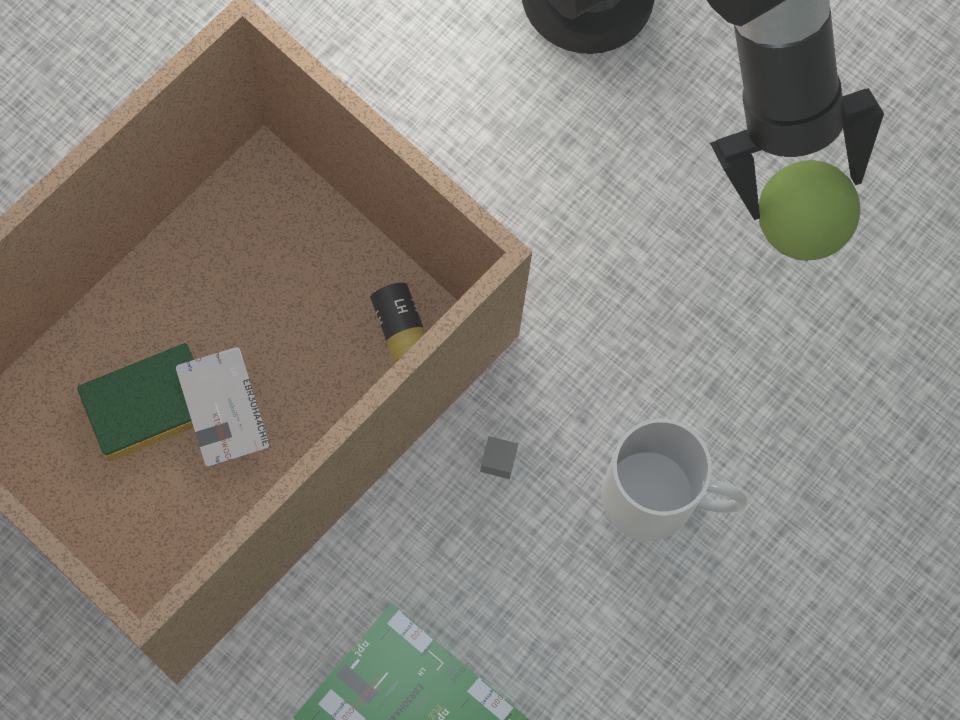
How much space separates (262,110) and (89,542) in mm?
387

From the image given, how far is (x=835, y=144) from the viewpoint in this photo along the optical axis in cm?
177.1

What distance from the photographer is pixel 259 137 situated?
1.76 metres

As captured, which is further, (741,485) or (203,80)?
(741,485)

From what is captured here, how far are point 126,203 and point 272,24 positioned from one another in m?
0.20

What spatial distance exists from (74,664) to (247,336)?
30.1 centimetres

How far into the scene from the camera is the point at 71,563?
1.44 metres

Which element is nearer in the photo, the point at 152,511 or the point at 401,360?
the point at 401,360

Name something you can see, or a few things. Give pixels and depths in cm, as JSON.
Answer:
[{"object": "block", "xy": [499, 457], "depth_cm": 166.3}, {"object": "card", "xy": [222, 406], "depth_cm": 166.1}]

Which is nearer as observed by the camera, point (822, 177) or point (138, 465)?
point (822, 177)

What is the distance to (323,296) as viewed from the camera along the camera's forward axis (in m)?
1.72

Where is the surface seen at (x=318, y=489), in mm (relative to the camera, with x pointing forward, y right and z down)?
(1515, -119, 96)

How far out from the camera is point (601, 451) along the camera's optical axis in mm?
1693

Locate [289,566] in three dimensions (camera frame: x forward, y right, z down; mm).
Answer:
(1648, -153, 166)

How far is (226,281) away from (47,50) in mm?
264

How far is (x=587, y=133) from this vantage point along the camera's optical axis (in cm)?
176.8

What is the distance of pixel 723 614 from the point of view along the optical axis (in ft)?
5.44

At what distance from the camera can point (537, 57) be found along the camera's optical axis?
178.6cm
